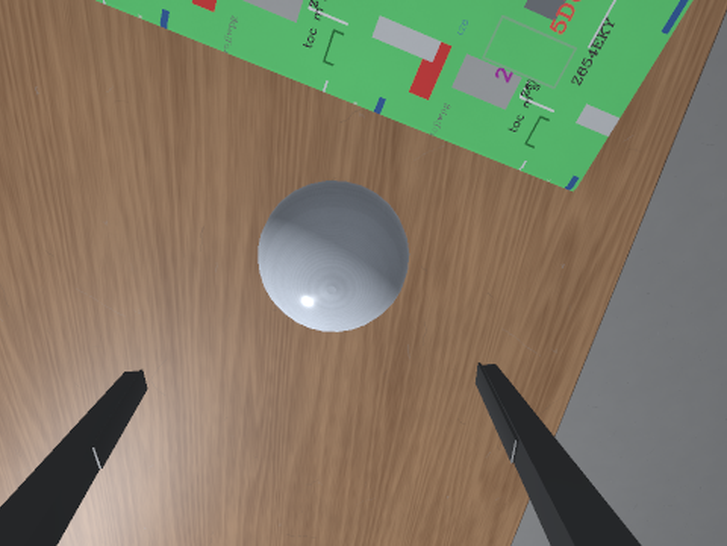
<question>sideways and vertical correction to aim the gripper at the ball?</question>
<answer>8 mm right and 26 mm up, roughly.</answer>
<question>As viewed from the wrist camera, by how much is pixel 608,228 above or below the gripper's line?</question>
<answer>16 mm up.</answer>
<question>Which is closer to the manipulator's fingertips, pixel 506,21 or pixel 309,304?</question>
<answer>It would be pixel 309,304.</answer>
